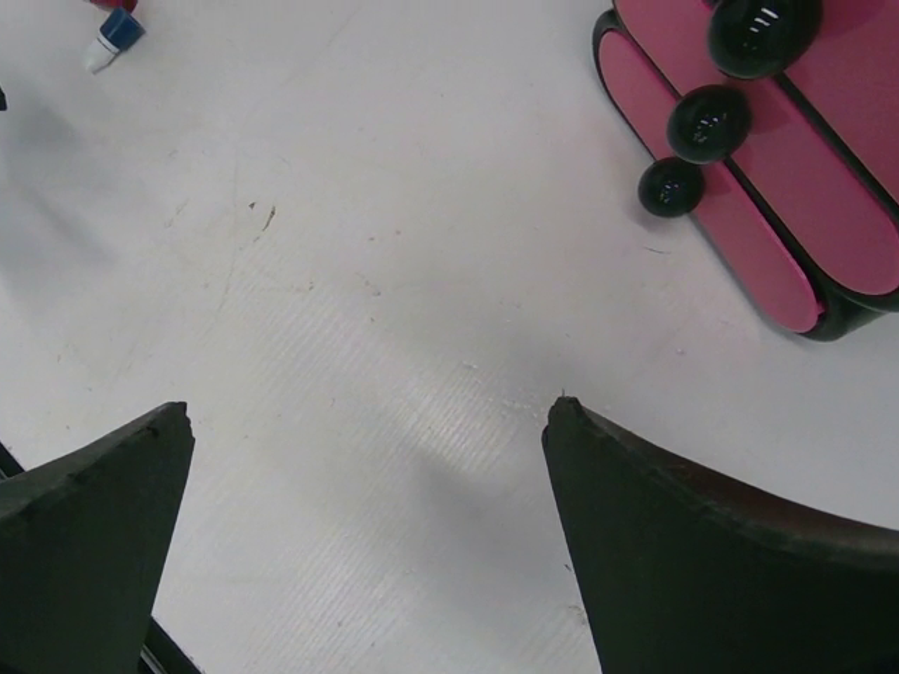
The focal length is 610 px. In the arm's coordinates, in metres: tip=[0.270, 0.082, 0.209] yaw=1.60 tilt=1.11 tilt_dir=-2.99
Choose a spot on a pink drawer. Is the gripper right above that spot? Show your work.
Pink drawer: at (746, 242)
Spot straight below the gripper: (460, 446)
Error right in the picture ≈ 0.142 m
Error up in the picture ≈ 0.090 m
Picture right, in the arm's axes = (cos(yaw), sin(yaw)) = (cos(1.60), sin(1.60)) = (-0.029, 1.000)
Picture up, in the arm's axes = (-sin(yaw), cos(yaw)) = (-1.000, -0.029)
Move = error right × picture right + error up × picture up = 0.142 × (-0.029, 1.000) + 0.090 × (-1.000, -0.029) = (-0.094, 0.139) m
Goal = tip + move = (0.270, 0.082) + (-0.094, 0.139) = (0.176, 0.221) m
Length of the move = √((-0.094)² + 0.139²) = 0.168 m
Lined up (within 0.02 m)? 0.168 ≥ 0.02, so no
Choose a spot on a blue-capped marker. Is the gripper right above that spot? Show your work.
Blue-capped marker: at (121, 28)
Spot straight below the gripper: (460, 446)
Error right in the picture ≈ -0.230 m
Error up in the picture ≈ 0.298 m
Picture right, in the arm's axes = (cos(yaw), sin(yaw)) = (cos(1.60), sin(1.60)) = (-0.029, 1.000)
Picture up, in the arm's axes = (-sin(yaw), cos(yaw)) = (-1.000, -0.029)
Move = error right × picture right + error up × picture up = -0.230 × (-0.029, 1.000) + 0.298 × (-1.000, -0.029) = (-0.291, -0.239) m
Goal = tip + move = (0.270, 0.082) + (-0.291, -0.239) = (-0.021, -0.157) m
Length of the move = √((-0.291)² + (-0.239)²) = 0.377 m
Lined up (within 0.02 m)? 0.377 ≥ 0.02, so no
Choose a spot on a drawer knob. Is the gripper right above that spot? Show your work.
Drawer knob: at (763, 31)
Spot straight below the gripper: (460, 446)
Error right in the picture ≈ 0.114 m
Error up in the picture ≈ 0.115 m
Picture right, in the arm's axes = (cos(yaw), sin(yaw)) = (cos(1.60), sin(1.60)) = (-0.029, 1.000)
Picture up, in the arm's axes = (-sin(yaw), cos(yaw)) = (-1.000, -0.029)
Move = error right × picture right + error up × picture up = 0.114 × (-0.029, 1.000) + 0.115 × (-1.000, -0.029) = (-0.118, 0.111) m
Goal = tip + move = (0.270, 0.082) + (-0.118, 0.111) = (0.152, 0.193) m
Length of the move = √((-0.118)² + 0.111²) = 0.162 m
Lined up (within 0.02 m)? 0.162 ≥ 0.02, so no
